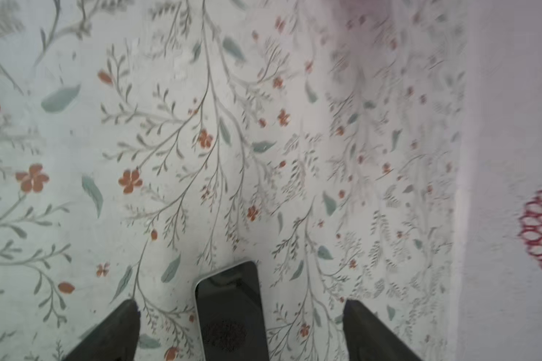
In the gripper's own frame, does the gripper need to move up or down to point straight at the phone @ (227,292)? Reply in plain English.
You'd move down.
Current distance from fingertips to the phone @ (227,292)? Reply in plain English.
Distance is 16.6 cm.
